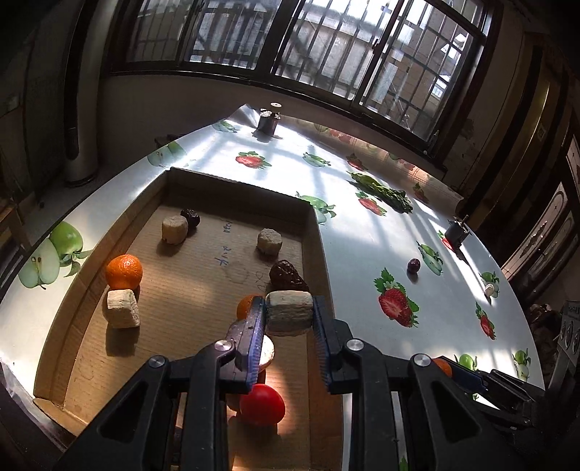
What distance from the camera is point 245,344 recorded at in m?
0.079

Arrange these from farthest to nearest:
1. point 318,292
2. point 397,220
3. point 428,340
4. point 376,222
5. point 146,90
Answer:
point 146,90
point 397,220
point 376,222
point 428,340
point 318,292

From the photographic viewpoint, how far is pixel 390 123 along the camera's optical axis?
117.7 centimetres

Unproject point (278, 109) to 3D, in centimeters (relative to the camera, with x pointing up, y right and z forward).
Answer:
(38.9, -3.0, 56.0)

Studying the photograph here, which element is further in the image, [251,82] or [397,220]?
[251,82]

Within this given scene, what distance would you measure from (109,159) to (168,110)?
2.564 feet

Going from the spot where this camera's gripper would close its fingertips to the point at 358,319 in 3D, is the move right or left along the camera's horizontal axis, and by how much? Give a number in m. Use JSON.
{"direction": "right", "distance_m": 0.075}

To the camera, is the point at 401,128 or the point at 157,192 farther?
the point at 401,128

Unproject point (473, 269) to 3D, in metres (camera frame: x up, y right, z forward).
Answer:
(-0.067, 0.483, 0.433)

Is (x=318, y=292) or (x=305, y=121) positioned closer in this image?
(x=318, y=292)

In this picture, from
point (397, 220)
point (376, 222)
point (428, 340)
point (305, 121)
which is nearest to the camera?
point (428, 340)

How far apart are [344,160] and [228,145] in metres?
0.359

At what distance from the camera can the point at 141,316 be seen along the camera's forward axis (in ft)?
0.479

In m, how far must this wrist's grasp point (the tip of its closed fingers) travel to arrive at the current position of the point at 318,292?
0.079

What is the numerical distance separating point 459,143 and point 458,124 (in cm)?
14.1

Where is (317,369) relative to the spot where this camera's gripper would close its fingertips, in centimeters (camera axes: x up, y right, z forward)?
(-6.5, 2.3, 2.7)

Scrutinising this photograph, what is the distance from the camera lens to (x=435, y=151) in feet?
3.825

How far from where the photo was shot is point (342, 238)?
12.63 inches

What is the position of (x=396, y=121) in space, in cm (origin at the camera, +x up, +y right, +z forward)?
(82.5, 72.7, 120.9)

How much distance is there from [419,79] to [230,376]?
5.844 ft

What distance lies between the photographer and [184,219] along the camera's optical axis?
0.704ft

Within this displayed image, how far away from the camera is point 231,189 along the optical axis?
27.4cm

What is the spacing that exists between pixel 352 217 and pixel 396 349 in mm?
240

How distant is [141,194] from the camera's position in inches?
7.94

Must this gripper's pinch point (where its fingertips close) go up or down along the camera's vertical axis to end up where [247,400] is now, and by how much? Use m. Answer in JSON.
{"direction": "down", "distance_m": 0.064}

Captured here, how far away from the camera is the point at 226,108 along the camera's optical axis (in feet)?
3.724

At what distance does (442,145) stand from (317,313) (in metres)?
1.578
